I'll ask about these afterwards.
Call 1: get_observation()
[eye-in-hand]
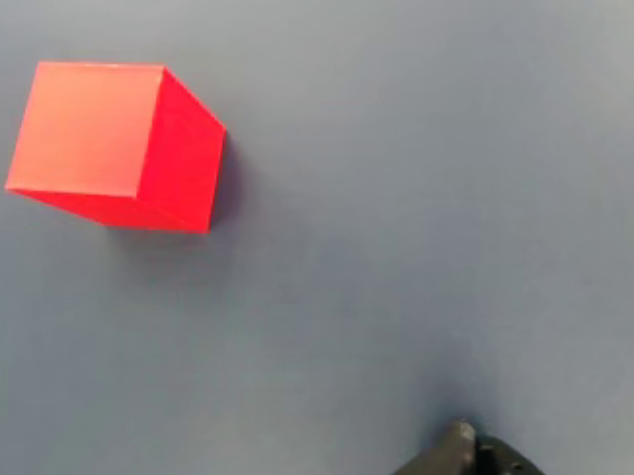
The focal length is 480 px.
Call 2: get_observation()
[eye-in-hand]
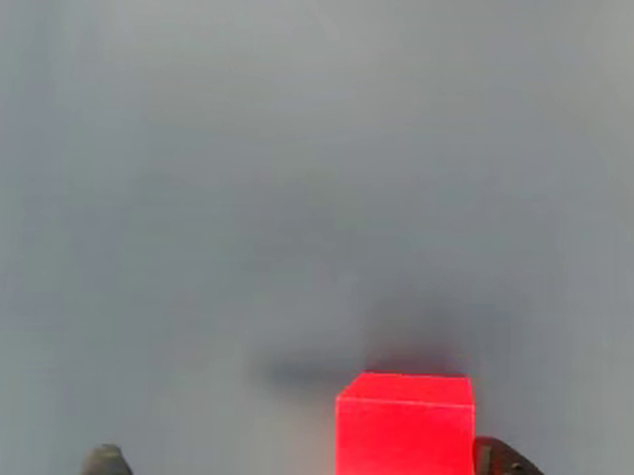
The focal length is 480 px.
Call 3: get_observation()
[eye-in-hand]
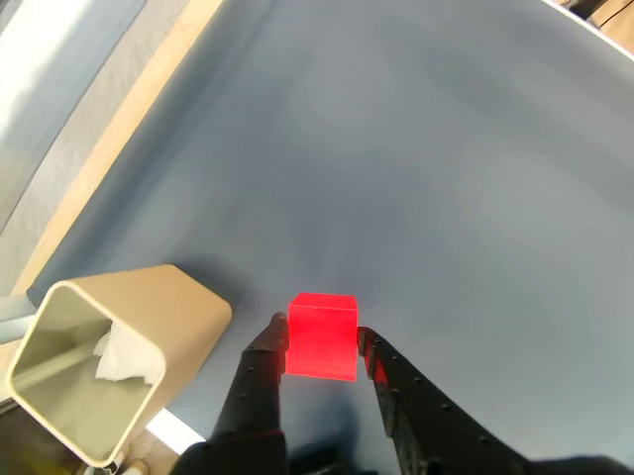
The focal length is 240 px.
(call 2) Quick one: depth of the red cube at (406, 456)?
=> 113 millimeters
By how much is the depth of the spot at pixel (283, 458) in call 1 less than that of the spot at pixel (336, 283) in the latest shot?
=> 100 millimeters
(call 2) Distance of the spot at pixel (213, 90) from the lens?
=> 174 millimeters
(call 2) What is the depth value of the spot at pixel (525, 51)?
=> 153 millimeters
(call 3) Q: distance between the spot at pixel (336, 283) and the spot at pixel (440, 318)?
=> 107 millimeters
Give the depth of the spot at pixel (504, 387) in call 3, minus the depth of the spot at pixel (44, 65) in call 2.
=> 48 millimeters
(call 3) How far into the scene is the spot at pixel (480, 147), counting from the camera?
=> 237 millimeters
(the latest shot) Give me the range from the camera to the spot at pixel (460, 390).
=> 238 millimeters
